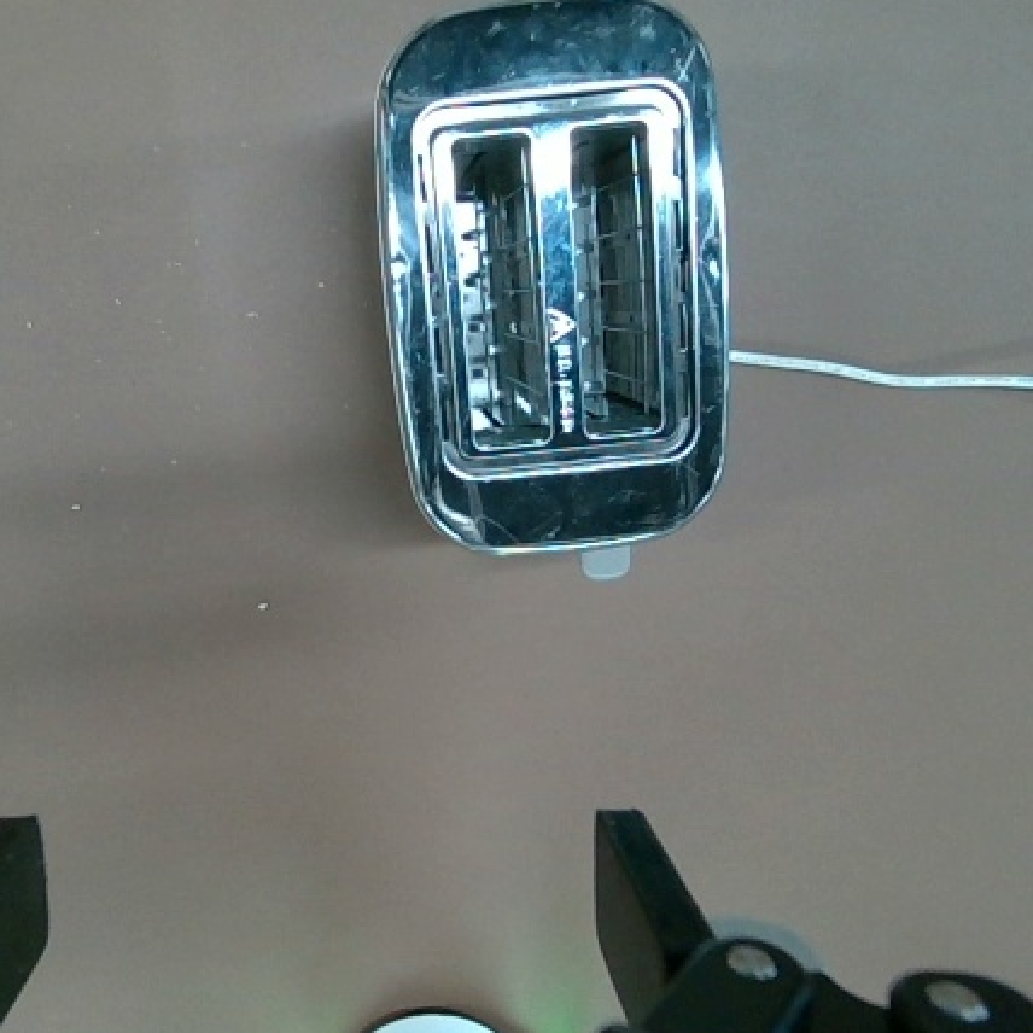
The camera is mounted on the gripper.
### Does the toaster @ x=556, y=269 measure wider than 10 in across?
No.

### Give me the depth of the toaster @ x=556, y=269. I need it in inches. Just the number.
16.6

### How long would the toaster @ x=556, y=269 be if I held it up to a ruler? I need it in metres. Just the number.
0.243

